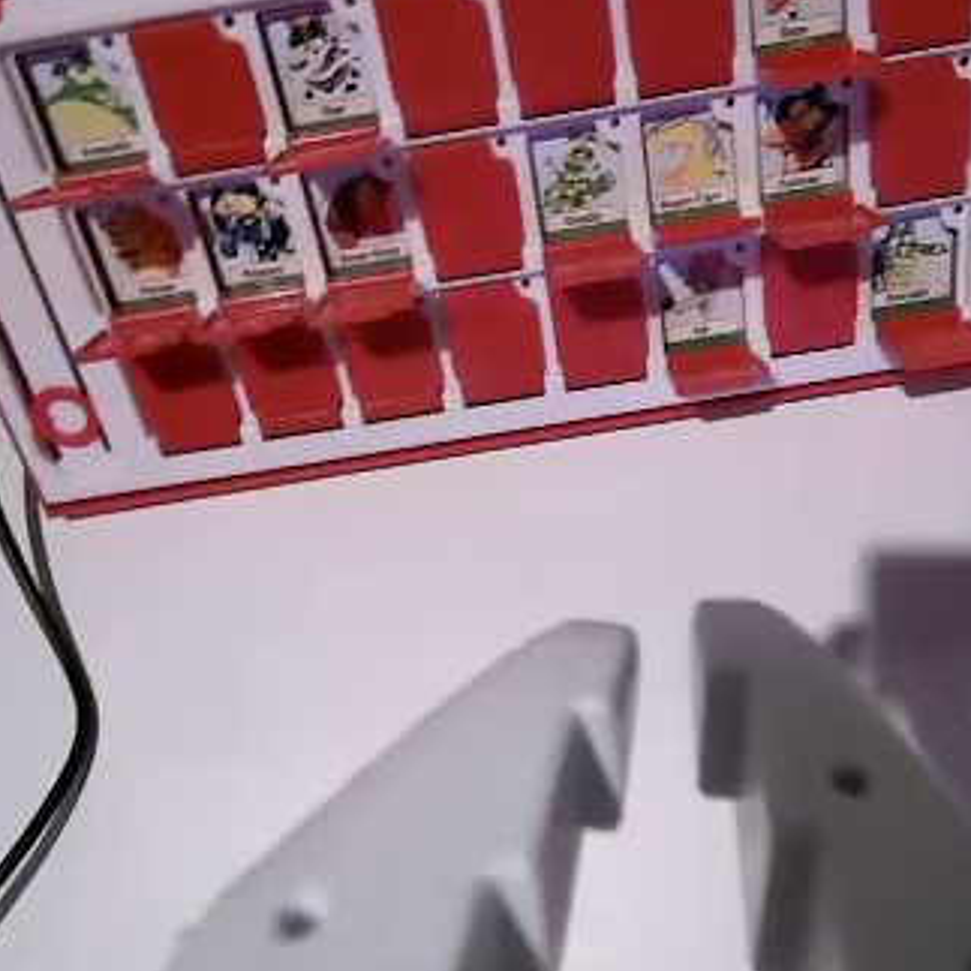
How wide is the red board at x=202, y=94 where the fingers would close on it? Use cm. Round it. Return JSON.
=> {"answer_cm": 3}
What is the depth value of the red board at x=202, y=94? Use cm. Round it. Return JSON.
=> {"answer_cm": 27}
